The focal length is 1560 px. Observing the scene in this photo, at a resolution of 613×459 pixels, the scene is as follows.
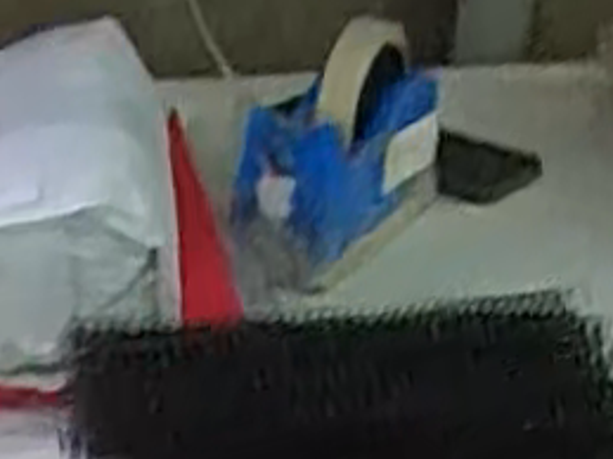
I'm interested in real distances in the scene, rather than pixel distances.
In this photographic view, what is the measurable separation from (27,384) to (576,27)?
0.808 metres

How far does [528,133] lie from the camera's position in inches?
41.42

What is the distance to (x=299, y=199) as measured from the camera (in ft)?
2.562

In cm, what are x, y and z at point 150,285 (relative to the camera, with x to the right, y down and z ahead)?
(-6.7, 2.4, 67.5)

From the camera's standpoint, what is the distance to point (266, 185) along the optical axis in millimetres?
780

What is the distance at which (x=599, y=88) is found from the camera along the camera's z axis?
107.2cm

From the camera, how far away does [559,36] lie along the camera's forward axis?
52.92 inches

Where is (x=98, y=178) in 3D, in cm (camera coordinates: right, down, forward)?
(-8.3, -2.0, 62.3)

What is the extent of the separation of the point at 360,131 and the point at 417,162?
0.224ft

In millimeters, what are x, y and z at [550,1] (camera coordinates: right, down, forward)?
(204, -191, 1312)

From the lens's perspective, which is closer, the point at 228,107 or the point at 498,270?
the point at 498,270

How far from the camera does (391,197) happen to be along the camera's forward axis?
0.853 m

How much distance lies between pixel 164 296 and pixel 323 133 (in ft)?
0.489

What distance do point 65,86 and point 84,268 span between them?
128 mm

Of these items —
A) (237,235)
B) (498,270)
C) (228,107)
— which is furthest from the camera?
(228,107)

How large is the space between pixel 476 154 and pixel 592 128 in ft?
0.466

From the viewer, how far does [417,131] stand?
2.872 ft

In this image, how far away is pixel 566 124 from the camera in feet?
3.473

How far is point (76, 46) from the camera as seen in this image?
0.764 metres

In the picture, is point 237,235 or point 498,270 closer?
point 237,235

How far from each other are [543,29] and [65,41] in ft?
2.127

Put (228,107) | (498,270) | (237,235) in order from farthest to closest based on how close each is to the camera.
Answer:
(228,107) > (498,270) > (237,235)
